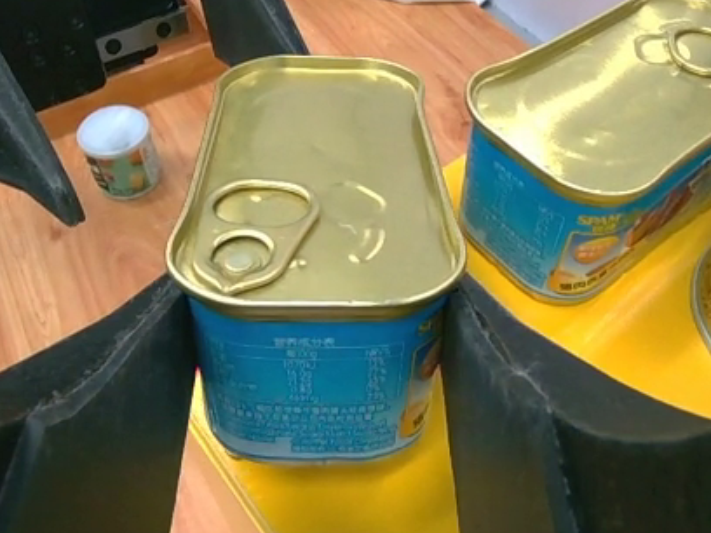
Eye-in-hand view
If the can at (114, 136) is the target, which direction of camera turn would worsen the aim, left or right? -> right
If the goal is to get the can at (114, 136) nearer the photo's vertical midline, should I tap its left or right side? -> left
